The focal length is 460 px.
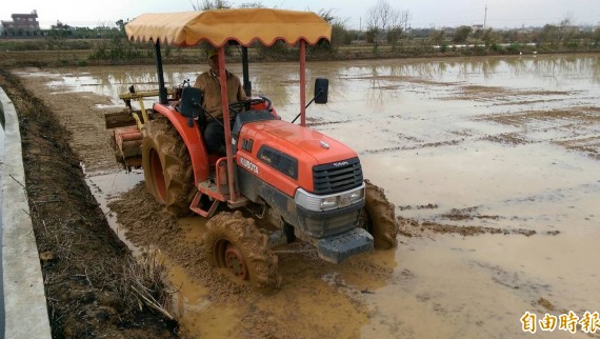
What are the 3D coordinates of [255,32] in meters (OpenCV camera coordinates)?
(-0.34, -1.04, 3.43)

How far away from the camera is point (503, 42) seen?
39797 millimetres

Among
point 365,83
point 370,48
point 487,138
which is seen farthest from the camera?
point 370,48

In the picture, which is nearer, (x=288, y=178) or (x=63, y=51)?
(x=288, y=178)

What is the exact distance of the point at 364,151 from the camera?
25.1 feet

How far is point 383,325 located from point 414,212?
2.23 meters

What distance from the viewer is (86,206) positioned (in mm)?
5139

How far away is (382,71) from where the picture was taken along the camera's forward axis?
21238mm

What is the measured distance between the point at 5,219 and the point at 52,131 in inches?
194

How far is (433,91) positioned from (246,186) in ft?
39.0

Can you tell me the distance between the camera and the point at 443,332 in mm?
3244

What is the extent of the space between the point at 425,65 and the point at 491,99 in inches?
463

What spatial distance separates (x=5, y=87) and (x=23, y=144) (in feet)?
24.3

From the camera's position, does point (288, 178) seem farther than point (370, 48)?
No

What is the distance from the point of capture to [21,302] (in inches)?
111

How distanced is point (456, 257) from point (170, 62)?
67.6ft

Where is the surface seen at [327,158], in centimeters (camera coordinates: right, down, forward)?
(21, -8, 337)

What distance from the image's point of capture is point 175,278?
3.89 metres

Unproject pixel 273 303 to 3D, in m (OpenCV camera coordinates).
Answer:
(-0.21, 1.03, 3.51)

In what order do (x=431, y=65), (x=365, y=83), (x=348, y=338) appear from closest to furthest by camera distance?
(x=348, y=338) < (x=365, y=83) < (x=431, y=65)

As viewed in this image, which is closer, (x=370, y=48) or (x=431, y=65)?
(x=431, y=65)

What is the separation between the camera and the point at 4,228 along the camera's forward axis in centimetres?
378

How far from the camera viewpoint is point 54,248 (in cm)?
362
